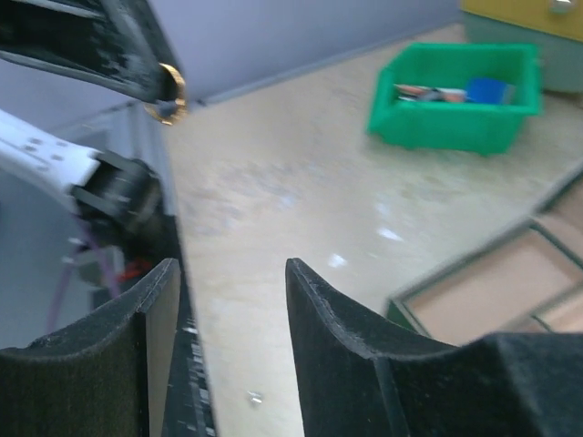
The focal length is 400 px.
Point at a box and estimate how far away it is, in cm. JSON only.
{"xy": [530, 284], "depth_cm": 36.7}
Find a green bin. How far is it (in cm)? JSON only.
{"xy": [476, 127], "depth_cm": 46.3}
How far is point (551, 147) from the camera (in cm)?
48.2
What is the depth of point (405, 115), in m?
0.48
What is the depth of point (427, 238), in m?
0.46
